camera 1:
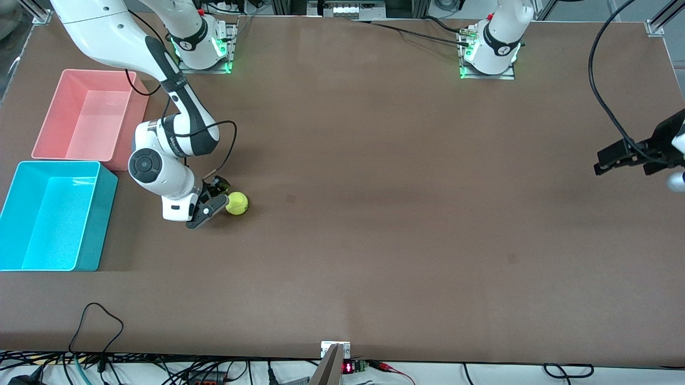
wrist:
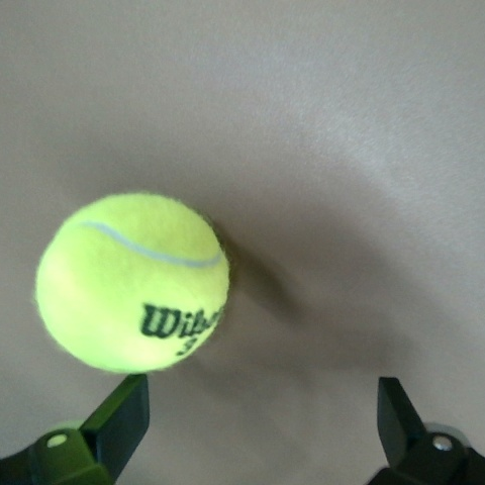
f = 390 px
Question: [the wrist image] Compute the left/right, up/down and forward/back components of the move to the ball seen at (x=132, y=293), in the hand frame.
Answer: About 3.9 cm left, 4.9 cm up and 3.8 cm back.

